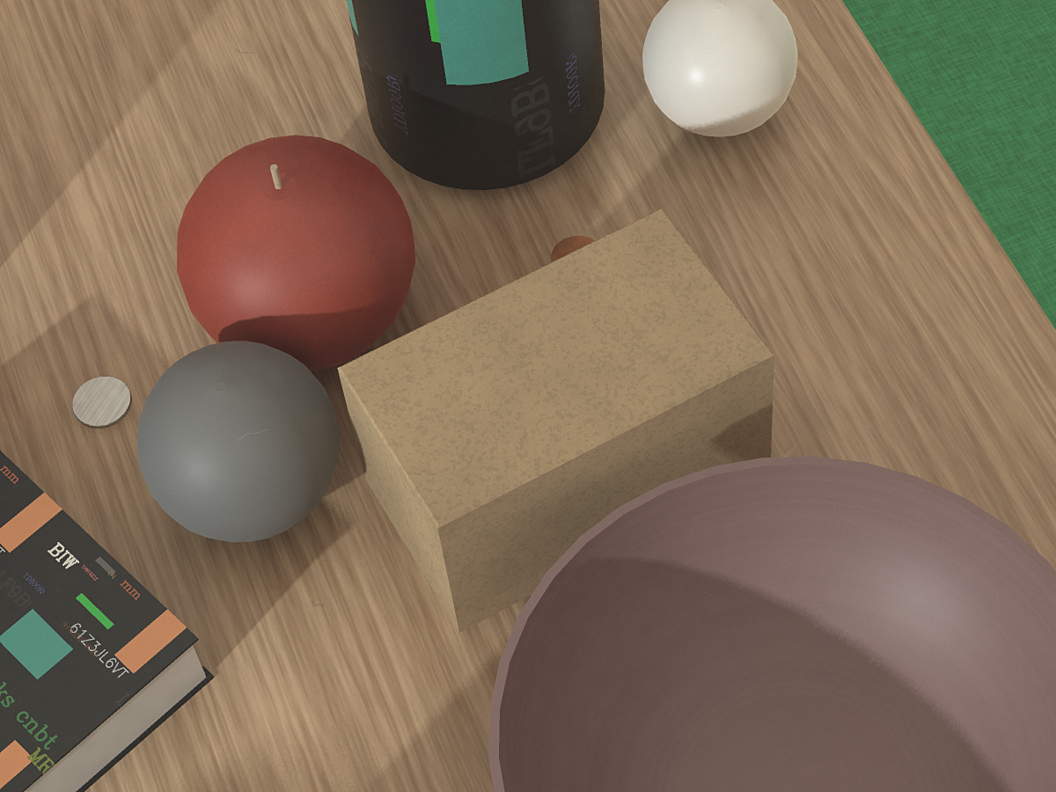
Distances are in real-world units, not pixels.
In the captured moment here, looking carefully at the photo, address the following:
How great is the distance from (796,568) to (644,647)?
5.5 centimetres

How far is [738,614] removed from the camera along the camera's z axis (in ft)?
2.424

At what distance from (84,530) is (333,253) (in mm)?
130

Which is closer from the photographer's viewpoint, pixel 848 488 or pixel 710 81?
pixel 848 488

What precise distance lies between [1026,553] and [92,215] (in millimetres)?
375

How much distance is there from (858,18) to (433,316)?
4.025 feet

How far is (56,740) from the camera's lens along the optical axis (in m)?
0.717

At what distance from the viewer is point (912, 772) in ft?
2.353

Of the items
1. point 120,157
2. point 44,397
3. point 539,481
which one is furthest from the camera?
point 120,157

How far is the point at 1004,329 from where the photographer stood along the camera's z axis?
0.809 meters

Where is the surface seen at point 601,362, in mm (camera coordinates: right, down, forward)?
(23, -11, 728)

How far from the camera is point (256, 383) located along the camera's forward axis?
29.15 inches

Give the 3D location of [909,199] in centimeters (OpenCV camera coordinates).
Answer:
(13.9, -7.2, 84.3)

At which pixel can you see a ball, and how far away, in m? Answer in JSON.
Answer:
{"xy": [238, 441], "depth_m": 0.733}

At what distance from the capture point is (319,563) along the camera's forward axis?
777 mm

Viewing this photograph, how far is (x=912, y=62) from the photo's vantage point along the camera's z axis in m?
1.947

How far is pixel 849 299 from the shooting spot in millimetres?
820

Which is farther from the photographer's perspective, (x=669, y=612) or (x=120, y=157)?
(x=120, y=157)

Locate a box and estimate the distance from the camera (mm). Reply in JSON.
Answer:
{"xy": [555, 409], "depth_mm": 720}
